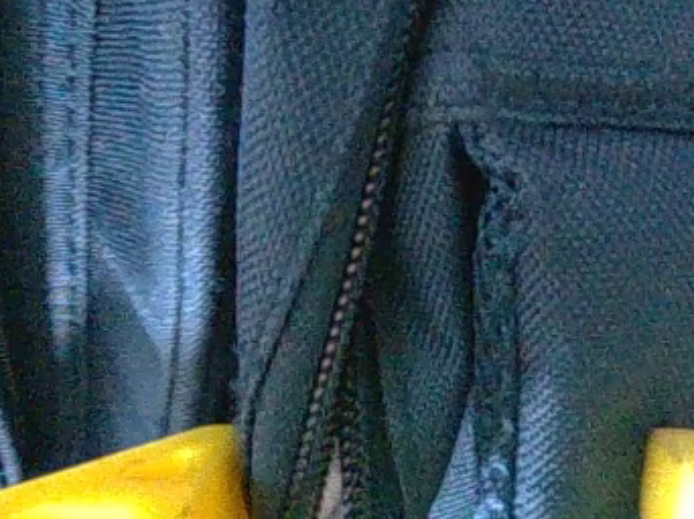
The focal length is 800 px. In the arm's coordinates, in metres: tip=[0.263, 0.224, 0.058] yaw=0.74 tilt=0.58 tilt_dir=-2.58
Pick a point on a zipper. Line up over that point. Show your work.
Zipper: at (325, 434)
Spot straight below the gripper: (451, 465)
Error right in the image: about -0.009 m
Error up in the image: about 0.008 m
Image right, in the arm's axes = (cos(yaw), sin(yaw)) = (cos(0.74), sin(0.74)) = (0.738, 0.674)
Image up, in the arm's axes = (-sin(yaw), cos(yaw)) = (-0.674, 0.738)
Move = error right * image right + error up * image up = -0.009 * (0.738, 0.674) + 0.008 * (-0.674, 0.738) = (-0.012, 0.000) m
Target = tip + move = (0.263, 0.224) + (-0.012, 0.000) = (0.251, 0.224) m
Length of the move = sqrt((-0.012)^2 + 0.000^2) = 0.012 m
Lined up to begin with (within 0.02 m)? 0.012 < 0.02, so yes
